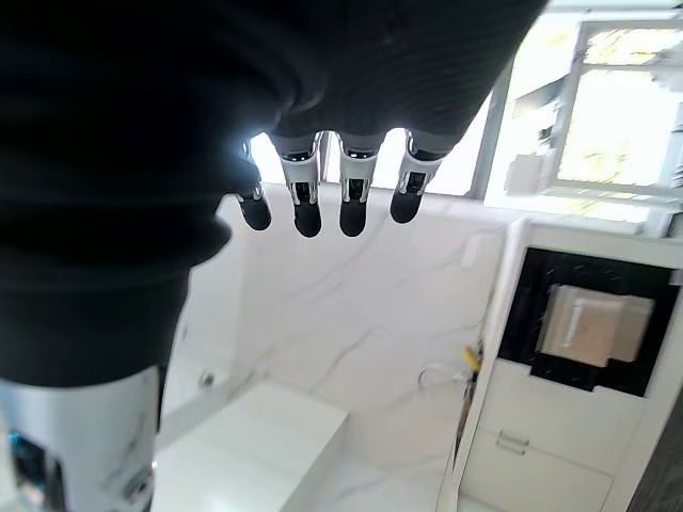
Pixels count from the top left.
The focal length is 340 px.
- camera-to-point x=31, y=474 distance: 2.3 in
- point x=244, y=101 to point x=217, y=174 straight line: 0.5 in
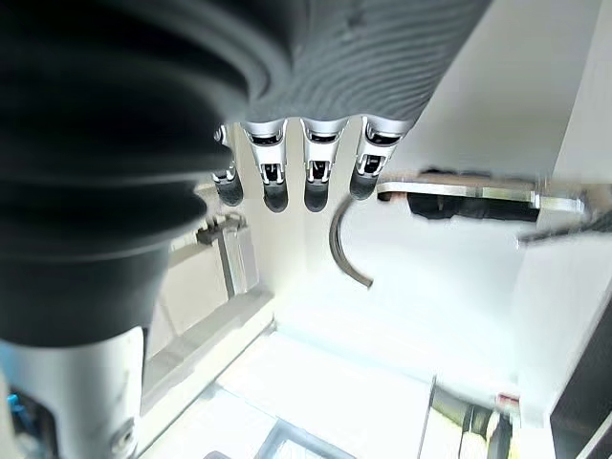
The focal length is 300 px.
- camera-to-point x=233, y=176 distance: 6.8 in
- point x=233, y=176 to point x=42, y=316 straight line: 5.2 in
